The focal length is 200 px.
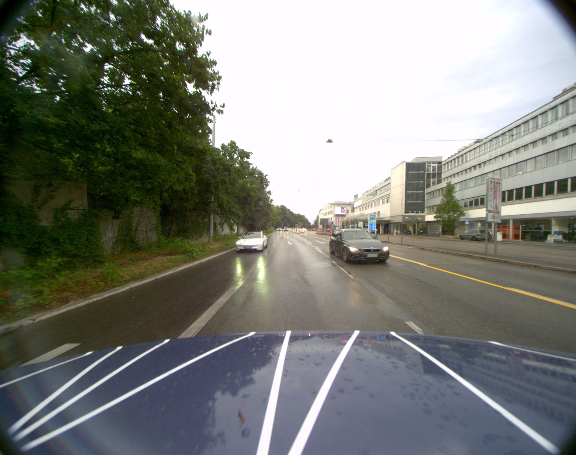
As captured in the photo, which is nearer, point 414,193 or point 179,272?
point 179,272

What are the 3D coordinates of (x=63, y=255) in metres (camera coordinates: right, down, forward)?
(-7.37, 0.85, 6.61)

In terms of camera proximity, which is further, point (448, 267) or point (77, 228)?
point (448, 267)

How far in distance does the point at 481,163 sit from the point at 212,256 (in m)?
51.2

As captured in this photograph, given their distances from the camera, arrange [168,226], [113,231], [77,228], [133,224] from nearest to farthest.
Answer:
[77,228] → [113,231] → [133,224] → [168,226]

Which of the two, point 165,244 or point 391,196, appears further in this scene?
point 391,196

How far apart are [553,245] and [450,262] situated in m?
23.9

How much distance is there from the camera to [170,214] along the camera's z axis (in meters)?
15.8

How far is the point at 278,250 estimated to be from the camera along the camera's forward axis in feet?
48.5

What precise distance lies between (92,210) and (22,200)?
95.1 inches

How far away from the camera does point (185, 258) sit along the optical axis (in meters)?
10.4

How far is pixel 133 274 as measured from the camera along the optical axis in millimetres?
7060

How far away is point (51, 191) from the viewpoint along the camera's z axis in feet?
22.0

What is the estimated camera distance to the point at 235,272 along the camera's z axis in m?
8.13

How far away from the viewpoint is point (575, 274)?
20.3ft

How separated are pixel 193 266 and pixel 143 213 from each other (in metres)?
5.32

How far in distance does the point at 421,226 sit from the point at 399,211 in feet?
36.9

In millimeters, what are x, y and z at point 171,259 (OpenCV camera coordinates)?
(-5457, 1401, 9404)

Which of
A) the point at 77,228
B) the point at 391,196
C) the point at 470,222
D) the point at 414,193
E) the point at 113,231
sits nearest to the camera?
the point at 77,228

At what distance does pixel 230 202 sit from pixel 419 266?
1965 centimetres

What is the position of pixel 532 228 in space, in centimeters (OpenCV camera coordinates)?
(4596, -23, 3823)

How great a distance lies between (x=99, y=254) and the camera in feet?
24.6

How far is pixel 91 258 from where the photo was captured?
282 inches
